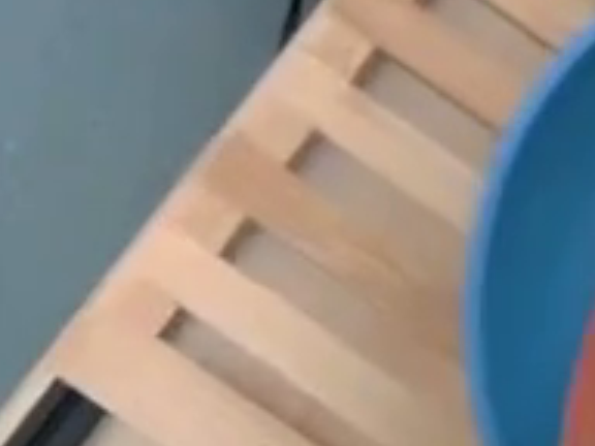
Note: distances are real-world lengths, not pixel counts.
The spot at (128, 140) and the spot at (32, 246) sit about 0.173 metres from each other.
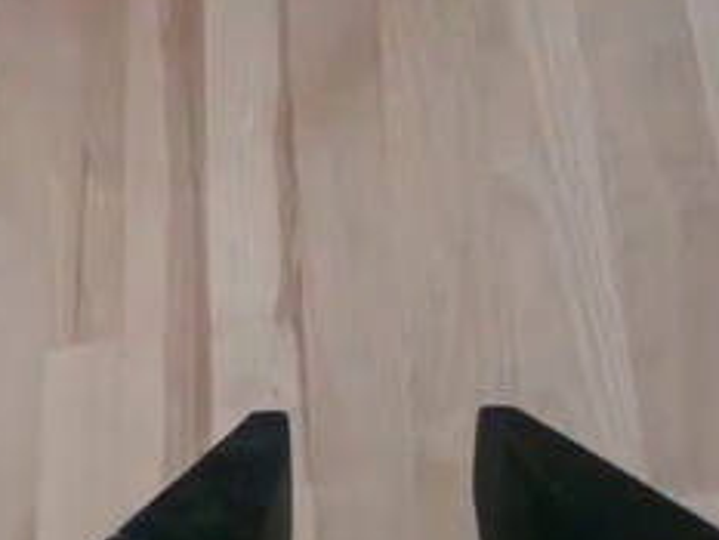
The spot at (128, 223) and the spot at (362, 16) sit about 0.159 metres from each other.
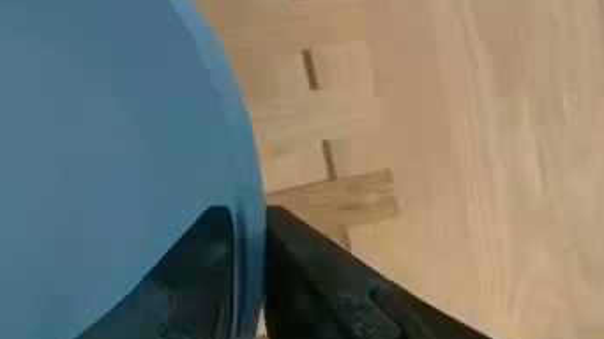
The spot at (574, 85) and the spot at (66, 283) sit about 0.317 metres from each other.
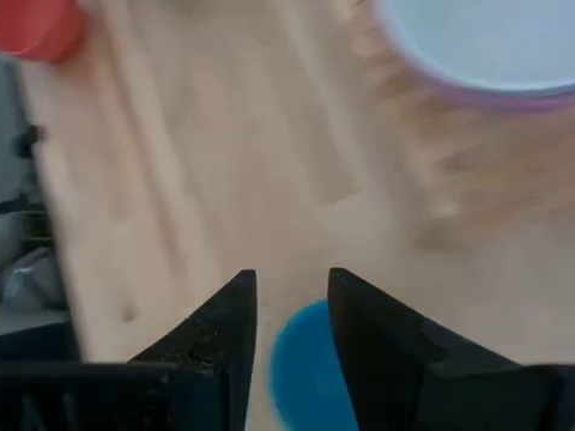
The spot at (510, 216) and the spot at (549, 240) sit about 0.039 metres from each other.
